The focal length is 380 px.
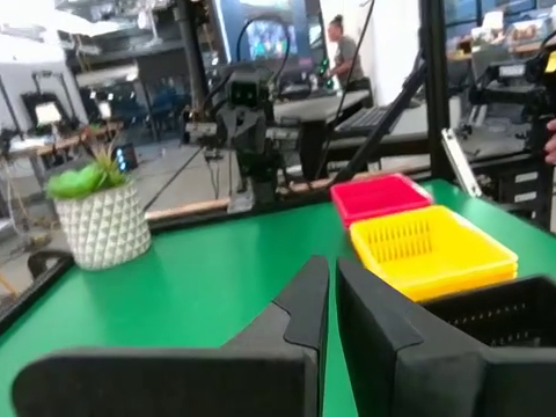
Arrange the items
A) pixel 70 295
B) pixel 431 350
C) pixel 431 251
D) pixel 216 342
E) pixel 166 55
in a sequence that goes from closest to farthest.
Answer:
pixel 431 350
pixel 216 342
pixel 431 251
pixel 70 295
pixel 166 55

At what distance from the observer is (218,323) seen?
16.87 inches

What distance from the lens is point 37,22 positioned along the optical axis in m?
4.23

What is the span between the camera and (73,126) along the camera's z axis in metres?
4.60

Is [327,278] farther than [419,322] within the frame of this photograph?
Yes

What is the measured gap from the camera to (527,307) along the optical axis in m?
0.29

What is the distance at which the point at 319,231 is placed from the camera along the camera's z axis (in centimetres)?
62.8

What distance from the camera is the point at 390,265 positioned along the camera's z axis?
1.460 feet

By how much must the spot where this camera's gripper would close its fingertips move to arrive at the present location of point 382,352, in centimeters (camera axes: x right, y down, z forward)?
(0.3, 0.4, -4.7)

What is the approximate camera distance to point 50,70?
14.447ft

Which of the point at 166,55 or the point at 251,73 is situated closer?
the point at 251,73

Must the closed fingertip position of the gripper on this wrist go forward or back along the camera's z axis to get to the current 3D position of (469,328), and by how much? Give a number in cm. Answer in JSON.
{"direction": "forward", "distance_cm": 18.0}

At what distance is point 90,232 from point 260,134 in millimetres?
322

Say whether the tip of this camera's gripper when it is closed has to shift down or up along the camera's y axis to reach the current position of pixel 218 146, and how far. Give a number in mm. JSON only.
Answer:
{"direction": "up", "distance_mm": 117}

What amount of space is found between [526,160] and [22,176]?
4.43m

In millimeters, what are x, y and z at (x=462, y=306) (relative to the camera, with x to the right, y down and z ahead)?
(145, 77, 286)

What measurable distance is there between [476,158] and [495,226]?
36.8 cm

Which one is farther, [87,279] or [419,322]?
[87,279]

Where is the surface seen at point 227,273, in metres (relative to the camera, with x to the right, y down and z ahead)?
(-0.072, 0.094, 0.543)

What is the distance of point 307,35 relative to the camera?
1434 millimetres

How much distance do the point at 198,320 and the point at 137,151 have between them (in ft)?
15.82

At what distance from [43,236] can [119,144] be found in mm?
1557

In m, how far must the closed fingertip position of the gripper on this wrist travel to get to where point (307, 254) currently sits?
0.45

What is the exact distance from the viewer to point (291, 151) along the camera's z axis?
0.60 metres

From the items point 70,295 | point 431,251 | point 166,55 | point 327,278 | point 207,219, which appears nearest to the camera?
point 327,278

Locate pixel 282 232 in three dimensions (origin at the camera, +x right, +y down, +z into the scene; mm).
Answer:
(8, 41, 655)

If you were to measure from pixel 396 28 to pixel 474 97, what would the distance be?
3172 mm
